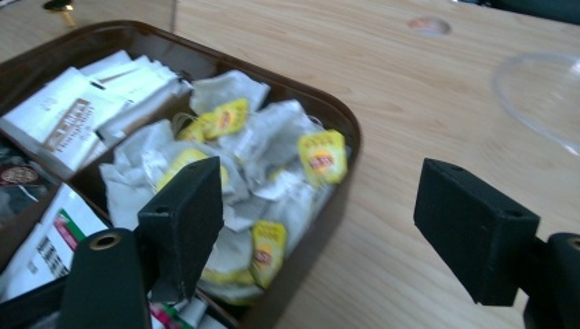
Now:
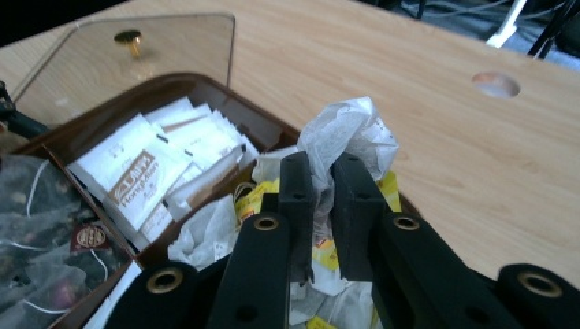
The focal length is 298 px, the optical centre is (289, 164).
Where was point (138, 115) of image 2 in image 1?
[71, 68]
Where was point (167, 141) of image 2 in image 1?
[103, 89]
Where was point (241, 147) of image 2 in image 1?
[178, 80]
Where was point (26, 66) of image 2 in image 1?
out of view
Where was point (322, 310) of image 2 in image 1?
[266, 213]
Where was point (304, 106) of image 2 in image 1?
[248, 58]
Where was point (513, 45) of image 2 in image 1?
hidden
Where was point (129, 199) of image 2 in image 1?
[64, 144]
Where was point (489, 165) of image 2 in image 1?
[425, 91]
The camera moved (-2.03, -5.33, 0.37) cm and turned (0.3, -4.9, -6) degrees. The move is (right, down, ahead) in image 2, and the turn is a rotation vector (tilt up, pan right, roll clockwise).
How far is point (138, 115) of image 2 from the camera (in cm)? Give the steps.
Same point in image 1: (71, 68)
Lens distortion: small
Without the rotation = (71, 68) rotated by (-0.3, 4.9, 6) degrees = (118, 55)
Shift in y = 55 - 115 = -60 px
Pixels from centre = 55 - 164 = -109 px
Depth = (focal length * move down - pixels from centre * move ahead) / shift = (298 * (-5.33) - (-109) * 0.37) / (-60) = (-1588.34 - (-40.33)) / (-60) = -1548.01 / (-60) = 25.8 cm
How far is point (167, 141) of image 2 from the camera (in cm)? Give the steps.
Same point in image 1: (103, 89)
Lens distortion: small
Without the rotation = (103, 89) rotated by (-0.3, 4.9, 6) degrees = (145, 77)
Shift in y = 77 - 141 = -64 px
Pixels from centre = 77 - 164 = -87 px
Depth = (focal length * move down - pixels from centre * move ahead) / shift = (298 * (-5.33) - (-87) * 0.37) / (-64) = (-1588.34 - (-32.19)) / (-64) = -1556.15 / (-64) = 24.3 cm
